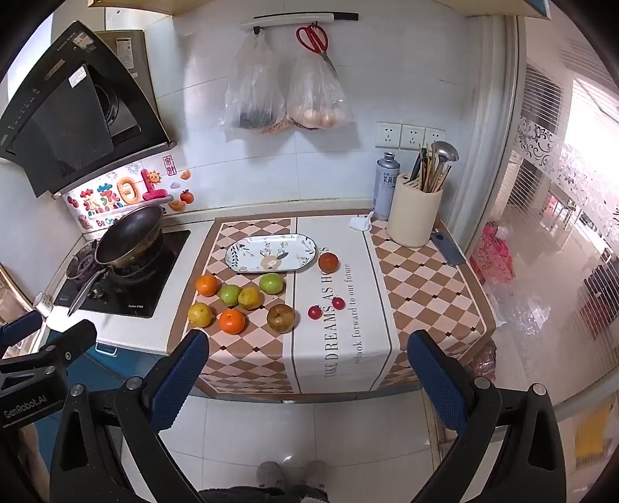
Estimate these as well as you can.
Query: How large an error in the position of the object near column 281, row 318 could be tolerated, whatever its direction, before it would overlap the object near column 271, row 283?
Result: approx. 74 mm
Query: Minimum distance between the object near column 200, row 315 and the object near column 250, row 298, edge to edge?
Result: approx. 75 mm
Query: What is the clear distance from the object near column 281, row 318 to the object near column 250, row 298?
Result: approx. 59 mm
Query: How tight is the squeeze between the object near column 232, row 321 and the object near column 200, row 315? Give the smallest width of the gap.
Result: approx. 33 mm
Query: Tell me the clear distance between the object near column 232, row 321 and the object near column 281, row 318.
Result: approx. 61 mm
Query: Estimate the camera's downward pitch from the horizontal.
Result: approx. 43 degrees
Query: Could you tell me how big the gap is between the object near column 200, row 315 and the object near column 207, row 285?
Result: approx. 59 mm
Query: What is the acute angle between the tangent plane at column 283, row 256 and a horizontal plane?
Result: approx. 1 degree
